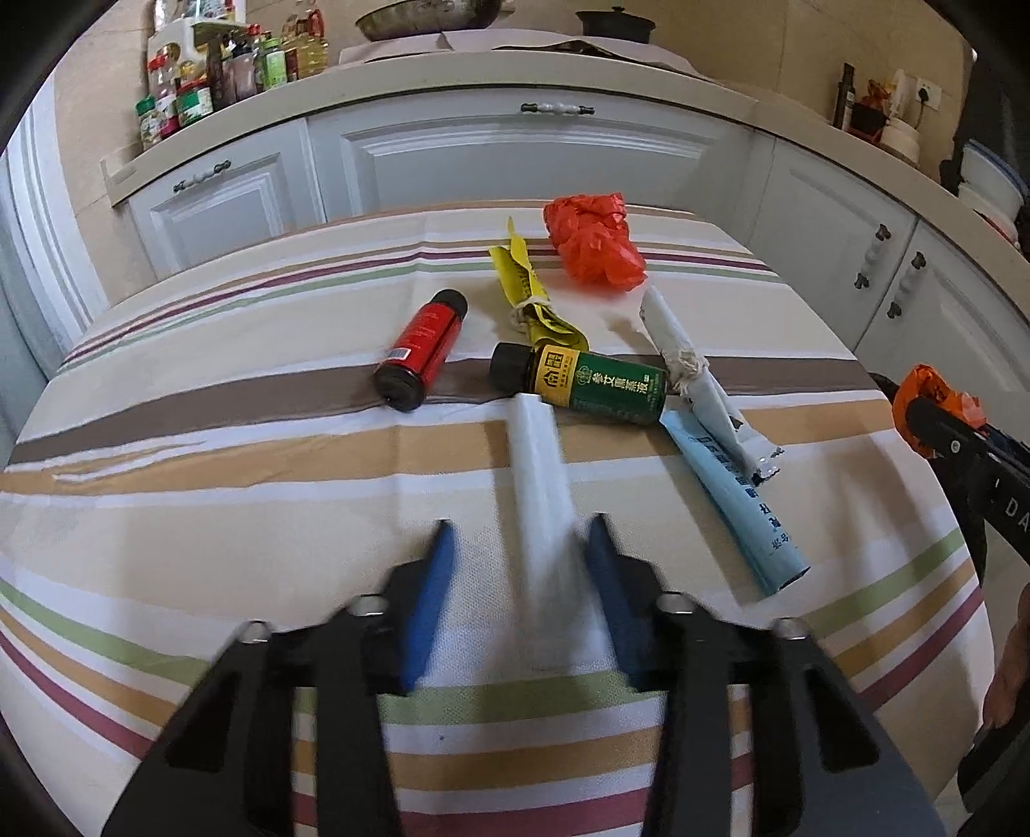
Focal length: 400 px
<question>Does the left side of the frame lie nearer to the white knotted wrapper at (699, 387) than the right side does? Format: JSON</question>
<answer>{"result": "no"}</answer>
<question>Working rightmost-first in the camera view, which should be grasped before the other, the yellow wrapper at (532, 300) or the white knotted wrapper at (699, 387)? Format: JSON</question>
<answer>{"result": "the white knotted wrapper"}</answer>
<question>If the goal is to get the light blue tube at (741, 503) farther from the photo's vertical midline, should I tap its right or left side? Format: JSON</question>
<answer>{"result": "left"}</answer>
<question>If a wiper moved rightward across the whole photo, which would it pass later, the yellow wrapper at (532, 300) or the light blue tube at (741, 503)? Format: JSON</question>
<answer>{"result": "the light blue tube"}</answer>
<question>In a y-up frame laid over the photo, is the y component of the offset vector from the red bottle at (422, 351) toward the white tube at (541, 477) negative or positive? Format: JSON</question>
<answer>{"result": "negative"}</answer>
